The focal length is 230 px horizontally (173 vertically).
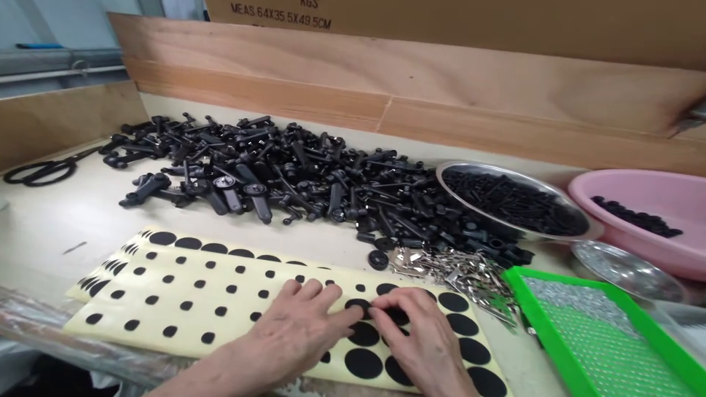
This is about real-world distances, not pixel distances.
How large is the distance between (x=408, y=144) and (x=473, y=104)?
0.164 metres

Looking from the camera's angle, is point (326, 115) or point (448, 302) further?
point (326, 115)

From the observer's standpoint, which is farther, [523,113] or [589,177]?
[589,177]

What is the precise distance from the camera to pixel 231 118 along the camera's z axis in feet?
1.816

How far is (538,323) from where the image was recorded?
0.375 metres

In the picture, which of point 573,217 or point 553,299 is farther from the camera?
point 573,217

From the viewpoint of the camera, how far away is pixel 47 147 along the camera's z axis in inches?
13.90

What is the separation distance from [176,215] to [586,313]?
0.655m

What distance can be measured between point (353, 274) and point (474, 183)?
16.99 inches

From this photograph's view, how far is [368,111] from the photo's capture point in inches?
21.08

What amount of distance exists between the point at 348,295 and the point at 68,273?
14.71 inches

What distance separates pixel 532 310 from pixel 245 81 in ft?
2.499

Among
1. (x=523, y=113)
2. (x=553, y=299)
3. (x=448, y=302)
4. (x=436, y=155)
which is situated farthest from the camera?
(x=436, y=155)

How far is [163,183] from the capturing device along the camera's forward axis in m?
0.367

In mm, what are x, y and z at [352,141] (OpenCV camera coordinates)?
(-6, -205, 597)

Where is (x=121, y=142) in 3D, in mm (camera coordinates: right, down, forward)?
(-591, -188, 451)

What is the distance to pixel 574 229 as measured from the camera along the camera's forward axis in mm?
520

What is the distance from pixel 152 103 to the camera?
1.736 feet

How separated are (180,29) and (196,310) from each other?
704mm

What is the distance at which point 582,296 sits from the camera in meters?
0.443

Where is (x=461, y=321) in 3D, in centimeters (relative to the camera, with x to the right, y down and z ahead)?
(13.0, 20.4, 35.7)

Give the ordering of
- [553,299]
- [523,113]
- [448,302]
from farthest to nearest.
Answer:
[523,113], [553,299], [448,302]

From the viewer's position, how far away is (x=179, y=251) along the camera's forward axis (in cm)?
30.0
